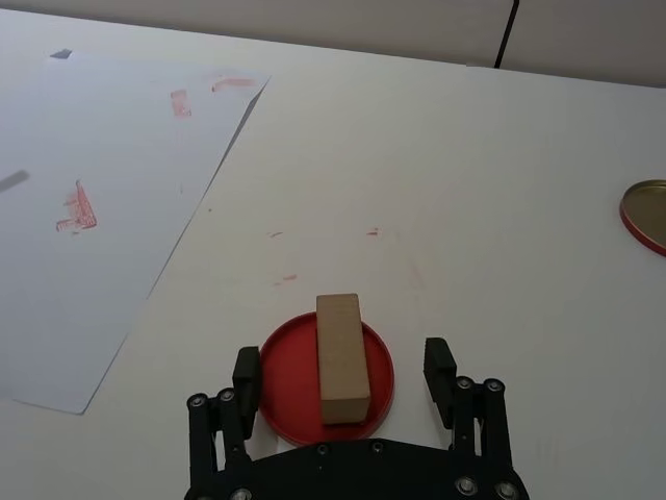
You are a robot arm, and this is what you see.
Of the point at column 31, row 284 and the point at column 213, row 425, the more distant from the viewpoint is the point at column 31, row 284.
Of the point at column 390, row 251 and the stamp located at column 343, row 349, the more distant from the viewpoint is the point at column 390, row 251.
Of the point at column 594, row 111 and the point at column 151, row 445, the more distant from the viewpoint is the point at column 594, row 111.
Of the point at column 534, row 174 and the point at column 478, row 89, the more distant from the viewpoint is the point at column 478, row 89.
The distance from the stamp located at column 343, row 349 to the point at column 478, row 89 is 277 mm.
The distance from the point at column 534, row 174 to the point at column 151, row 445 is 281 mm.
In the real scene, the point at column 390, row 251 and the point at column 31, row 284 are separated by 206 mm, point to point.
